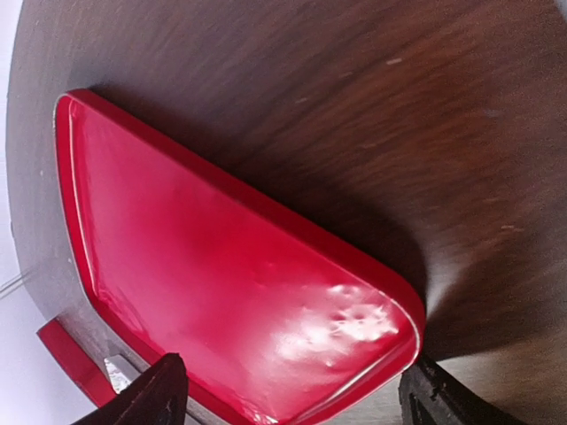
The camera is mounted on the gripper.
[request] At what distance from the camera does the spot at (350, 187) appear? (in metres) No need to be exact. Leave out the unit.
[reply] 0.08
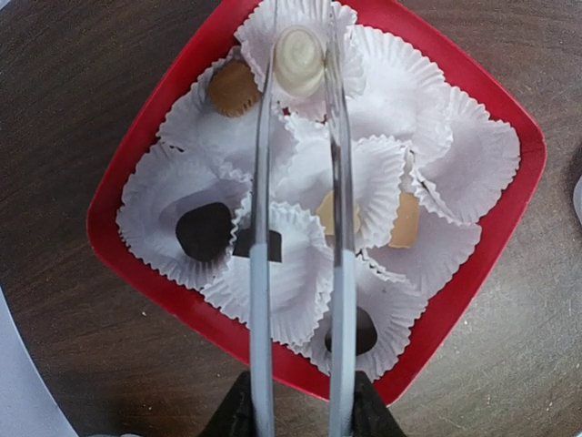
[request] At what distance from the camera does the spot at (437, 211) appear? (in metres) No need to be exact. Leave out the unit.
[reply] 0.16
